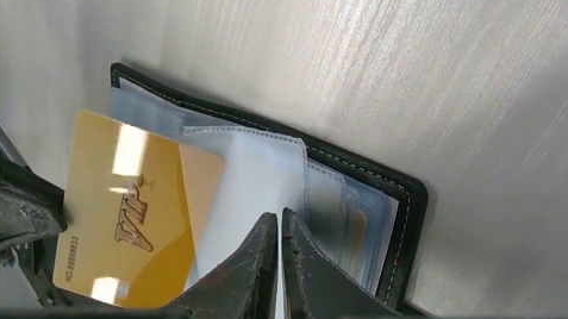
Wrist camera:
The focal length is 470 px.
Sweeping your eyes across from the right edge, would the black cover near (394, 183) be seen before or after the midpoint?
before
If the gripper pulled the orange-yellow credit card near (141, 189) sideways toward itself, which way would the orange-yellow credit card near (141, 189) slide, right or left, from the camera's view?
right
